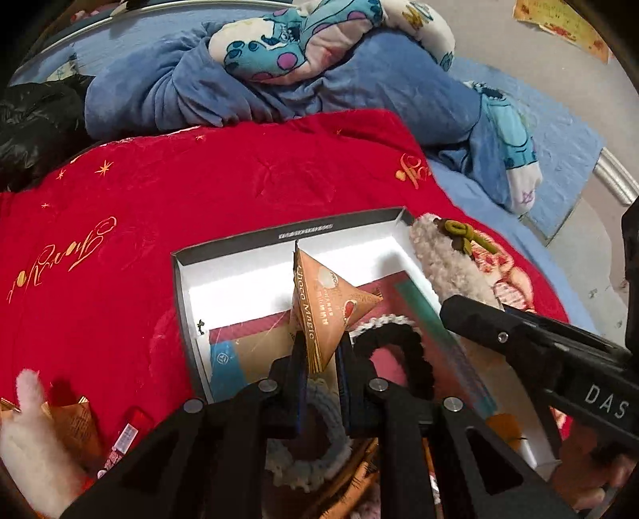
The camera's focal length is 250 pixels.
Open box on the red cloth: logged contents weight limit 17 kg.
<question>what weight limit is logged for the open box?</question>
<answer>The logged limit for the open box is 17 kg.</answer>
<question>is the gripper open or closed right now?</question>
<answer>It looks closed around the pyramid-shaped packet, with the jaws held slightly apart by it.</answer>
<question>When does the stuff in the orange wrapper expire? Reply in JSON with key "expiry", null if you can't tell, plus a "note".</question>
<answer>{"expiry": null, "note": "can't tell the expiry date from the photo"}</answer>
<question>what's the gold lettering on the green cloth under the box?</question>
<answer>The cloth is red, not green.</answer>
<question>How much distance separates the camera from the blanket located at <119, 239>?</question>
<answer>18.7 cm.</answer>
